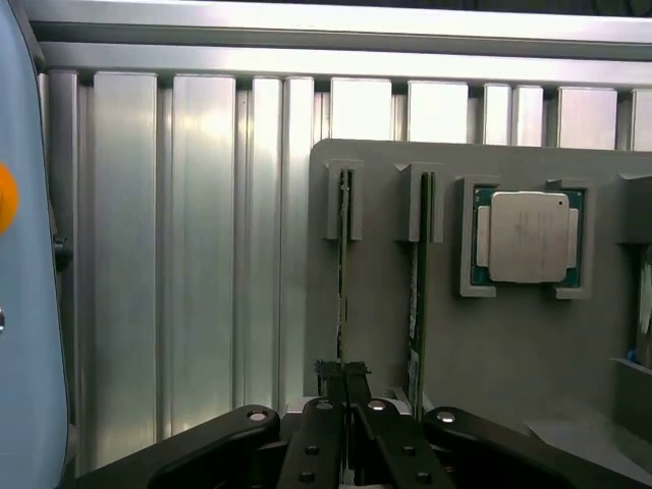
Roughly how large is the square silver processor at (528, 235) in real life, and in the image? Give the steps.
Physical span ≈ 4.3 cm
Edges: (528, 192), (528, 282)
Span in pixels = 282 − 192 = 90 px
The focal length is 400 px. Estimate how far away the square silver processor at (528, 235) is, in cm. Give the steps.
Distance from the camera = focal length × physical span / span in pixels = 400 × 4.3 / 90 = 19.1 cm
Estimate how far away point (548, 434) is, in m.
0.199
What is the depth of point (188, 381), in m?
0.206
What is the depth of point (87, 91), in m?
0.202
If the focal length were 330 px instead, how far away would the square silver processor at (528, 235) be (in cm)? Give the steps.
Distance from the camera = focal length × physical span / span in pixels = 330 × 4.3 / 90 = 15.8 cm
